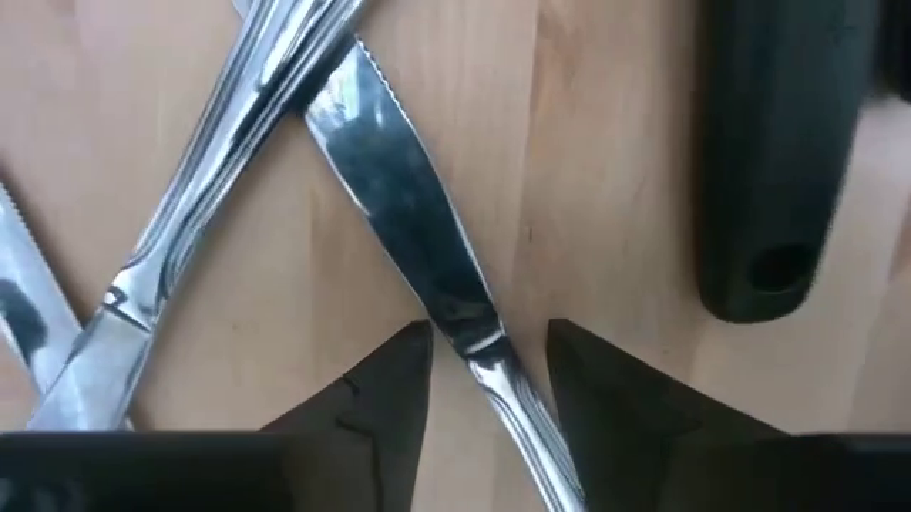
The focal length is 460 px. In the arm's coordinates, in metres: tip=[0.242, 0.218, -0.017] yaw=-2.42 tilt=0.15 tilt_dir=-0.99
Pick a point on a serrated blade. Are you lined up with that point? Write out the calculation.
Serrated blade: at (413, 243)
Going straight down, the gripper lands at: (496, 335)
Gap right in the picture: about -0.019 m
Gap up in the picture: about 0.024 m
Picture right, in the arm's axes = (cos(yaw), sin(yaw)) = (cos(-2.42), sin(-2.42)) = (-0.751, -0.661)
Picture up, in the arm's axes = (-sin(yaw), cos(yaw)) = (0.661, -0.751)
Move = gap right * picture right + gap up * picture up = -0.019 * (-0.751, -0.661) + 0.024 * (0.661, -0.751) = (0.030, -0.005) m
New position = tip + move = (0.242, 0.218) + (0.030, -0.005) = (0.272, 0.213) m
Length of the move = sqrt(0.030^2 + (-0.005)^2) = 0.030 m
Lined up (within 0.02 m)? 0.030 >= 0.02, so no
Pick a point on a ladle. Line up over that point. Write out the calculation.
Ladle: at (776, 157)
Going straight down, the gripper lands at: (496, 335)
Gap right in the picture: about 0.050 m
Gap up in the picture: about 0.041 m
Picture right, in the arm's axes = (cos(yaw), sin(yaw)) = (cos(-2.42), sin(-2.42)) = (-0.751, -0.661)
Picture up, in the arm's axes = (-sin(yaw), cos(yaw)) = (0.661, -0.751)
Move = gap right * picture right + gap up * picture up = 0.050 * (-0.751, -0.661) + 0.041 * (0.661, -0.751) = (-0.010, -0.064) m
New position = tip + move = (0.242, 0.218) + (-0.010, -0.064) = (0.232, 0.154) m
Length of the move = sqrt((-0.010)^2 + (-0.064)^2) = 0.065 m
Lined up already (within 0.02 m)? 0.065 >= 0.02, so no
